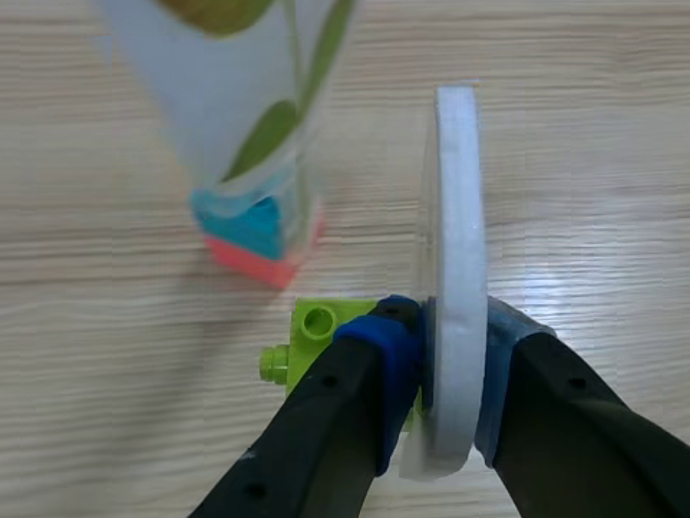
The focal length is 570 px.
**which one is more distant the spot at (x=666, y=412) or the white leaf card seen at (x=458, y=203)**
spot at (x=666, y=412)

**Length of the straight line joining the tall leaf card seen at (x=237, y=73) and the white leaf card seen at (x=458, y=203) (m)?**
0.056

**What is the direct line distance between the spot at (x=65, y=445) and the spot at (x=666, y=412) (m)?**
0.210

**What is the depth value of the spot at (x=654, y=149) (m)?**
0.258

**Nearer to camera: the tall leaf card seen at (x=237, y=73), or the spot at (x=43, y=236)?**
tall leaf card seen at (x=237, y=73)

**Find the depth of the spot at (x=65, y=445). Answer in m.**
0.192

